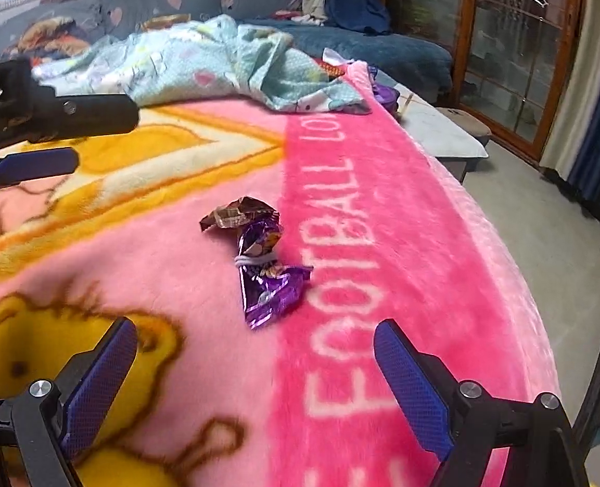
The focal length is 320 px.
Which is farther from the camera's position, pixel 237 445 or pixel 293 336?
pixel 293 336

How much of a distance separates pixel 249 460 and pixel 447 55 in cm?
236.7

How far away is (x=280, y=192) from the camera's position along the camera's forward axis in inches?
10.42

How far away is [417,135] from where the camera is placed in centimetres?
70.0

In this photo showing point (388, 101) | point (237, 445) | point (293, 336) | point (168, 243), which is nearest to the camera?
point (237, 445)

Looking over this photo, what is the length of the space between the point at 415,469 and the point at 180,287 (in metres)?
0.169

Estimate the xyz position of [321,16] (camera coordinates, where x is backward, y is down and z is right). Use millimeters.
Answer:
(-1916, -1660, 217)

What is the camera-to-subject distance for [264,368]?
156mm

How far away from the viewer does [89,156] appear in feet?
0.980

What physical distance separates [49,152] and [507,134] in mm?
2356

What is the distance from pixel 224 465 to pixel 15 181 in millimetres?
197

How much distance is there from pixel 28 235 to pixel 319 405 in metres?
0.251

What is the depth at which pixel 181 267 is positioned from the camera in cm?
19.9

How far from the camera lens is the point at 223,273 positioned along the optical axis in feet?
0.653

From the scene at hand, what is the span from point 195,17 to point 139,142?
7.720ft

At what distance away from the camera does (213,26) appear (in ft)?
1.535

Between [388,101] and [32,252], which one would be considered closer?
[32,252]

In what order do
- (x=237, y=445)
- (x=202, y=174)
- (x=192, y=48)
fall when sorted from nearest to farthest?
(x=237, y=445), (x=202, y=174), (x=192, y=48)

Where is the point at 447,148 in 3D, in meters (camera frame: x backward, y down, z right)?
(-0.682, -0.220, 0.359)

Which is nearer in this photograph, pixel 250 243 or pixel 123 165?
pixel 250 243

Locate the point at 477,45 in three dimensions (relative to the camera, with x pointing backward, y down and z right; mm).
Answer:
(-1711, -1383, 1341)

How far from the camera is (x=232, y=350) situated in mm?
162

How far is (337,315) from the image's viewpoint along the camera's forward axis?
18.5 centimetres
